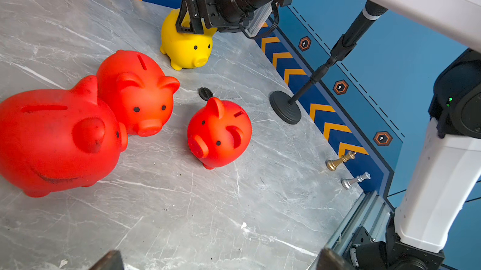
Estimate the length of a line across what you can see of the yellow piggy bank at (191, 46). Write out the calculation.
Actual size ≈ 11.0 cm
Endpoints: (161, 31), (209, 56)
Size in the image = √((209 - 161)² + (56 - 31)²) = 54 px
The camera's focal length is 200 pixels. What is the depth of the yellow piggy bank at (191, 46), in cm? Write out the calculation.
Depth = focal length · actual size / size in the image = 200 · 11.0 / 54 = 40.7 cm
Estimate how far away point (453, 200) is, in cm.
28.7
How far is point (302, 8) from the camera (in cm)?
72.5
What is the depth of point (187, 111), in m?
0.421
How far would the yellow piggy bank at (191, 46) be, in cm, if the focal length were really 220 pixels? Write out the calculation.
Depth = focal length · actual size / size in the image = 220 · 11.0 / 54 = 44.8 cm
